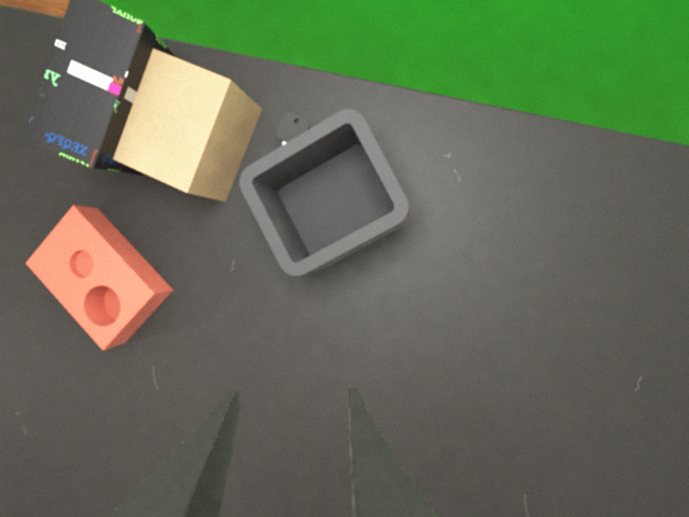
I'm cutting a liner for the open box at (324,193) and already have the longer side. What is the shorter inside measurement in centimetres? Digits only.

5.7

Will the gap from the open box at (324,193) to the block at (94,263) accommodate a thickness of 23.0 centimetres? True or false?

False

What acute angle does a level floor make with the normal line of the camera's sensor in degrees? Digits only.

81

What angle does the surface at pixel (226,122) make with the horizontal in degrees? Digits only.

90

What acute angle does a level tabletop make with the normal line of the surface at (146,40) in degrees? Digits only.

16

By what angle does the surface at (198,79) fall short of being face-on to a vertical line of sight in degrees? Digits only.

0

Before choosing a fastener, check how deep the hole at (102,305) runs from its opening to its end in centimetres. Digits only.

2.0

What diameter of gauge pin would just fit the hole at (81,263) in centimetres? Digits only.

2.1

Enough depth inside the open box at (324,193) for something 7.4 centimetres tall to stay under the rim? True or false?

False

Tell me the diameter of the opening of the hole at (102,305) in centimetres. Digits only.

3.1

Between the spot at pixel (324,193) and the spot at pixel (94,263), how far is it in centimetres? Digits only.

18.0

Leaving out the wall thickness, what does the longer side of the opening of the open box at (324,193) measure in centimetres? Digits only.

6.8

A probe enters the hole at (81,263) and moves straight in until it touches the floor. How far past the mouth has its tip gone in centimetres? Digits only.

0.6

